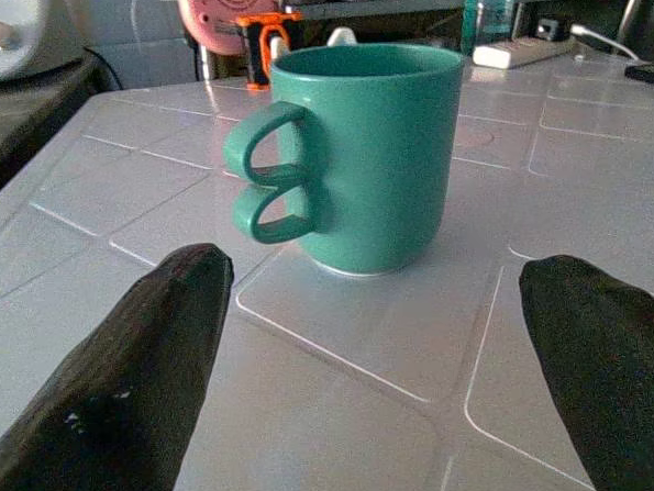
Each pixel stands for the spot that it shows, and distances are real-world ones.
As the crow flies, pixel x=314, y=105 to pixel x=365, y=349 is 96 mm.
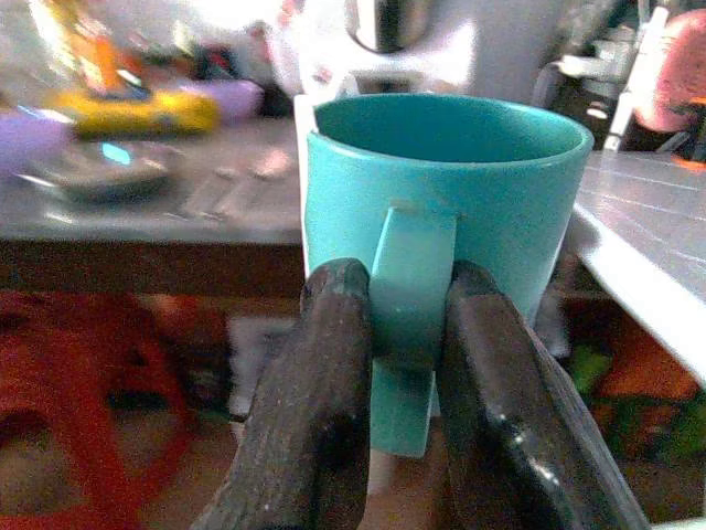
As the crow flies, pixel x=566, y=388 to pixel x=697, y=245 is 428 mm.
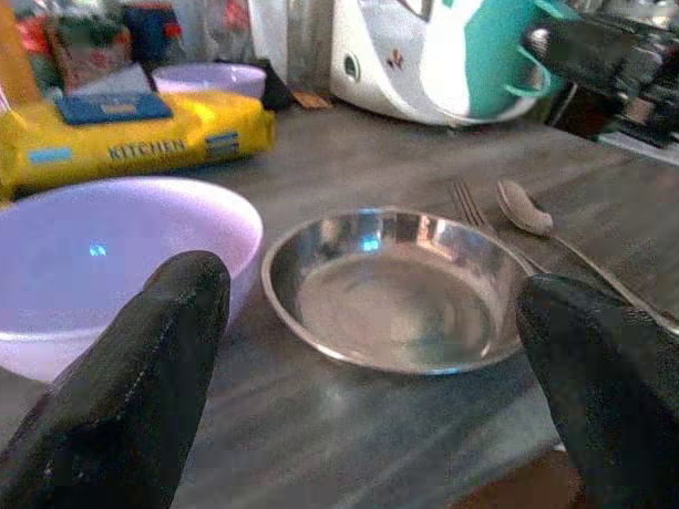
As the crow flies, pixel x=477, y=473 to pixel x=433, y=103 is 476 mm.
